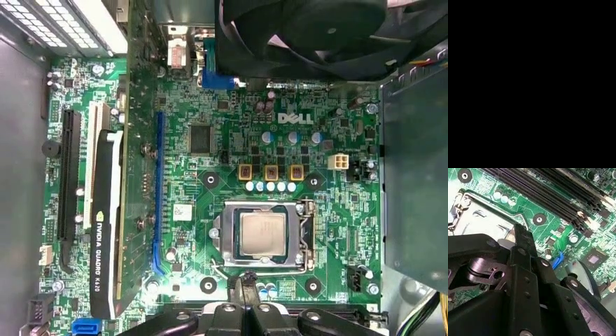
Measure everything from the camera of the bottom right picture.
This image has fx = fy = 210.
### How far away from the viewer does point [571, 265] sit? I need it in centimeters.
about 19.0 centimeters

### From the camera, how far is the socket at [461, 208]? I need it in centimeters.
about 17.7 centimeters

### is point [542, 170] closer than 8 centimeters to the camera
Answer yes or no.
no

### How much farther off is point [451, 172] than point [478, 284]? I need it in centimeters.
about 5.1 centimeters

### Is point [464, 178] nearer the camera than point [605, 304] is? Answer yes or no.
yes

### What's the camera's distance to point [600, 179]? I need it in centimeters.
about 17.3 centimeters

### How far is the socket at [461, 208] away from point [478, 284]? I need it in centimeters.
about 9.2 centimeters

